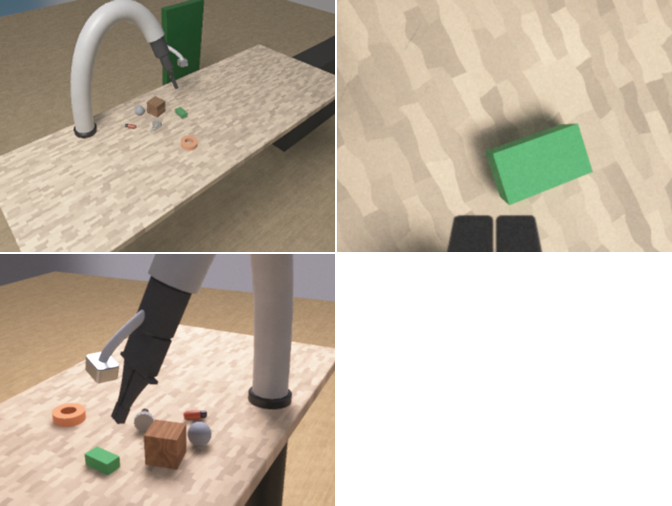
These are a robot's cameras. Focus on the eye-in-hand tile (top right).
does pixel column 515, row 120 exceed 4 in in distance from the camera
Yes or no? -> yes
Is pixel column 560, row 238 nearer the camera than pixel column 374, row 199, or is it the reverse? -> pixel column 374, row 199
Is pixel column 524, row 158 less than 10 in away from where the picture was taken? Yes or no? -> yes
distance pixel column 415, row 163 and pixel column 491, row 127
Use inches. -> about 1.9 in
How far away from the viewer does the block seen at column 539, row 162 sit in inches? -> about 7.1 in
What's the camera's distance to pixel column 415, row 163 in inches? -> about 7.3 in
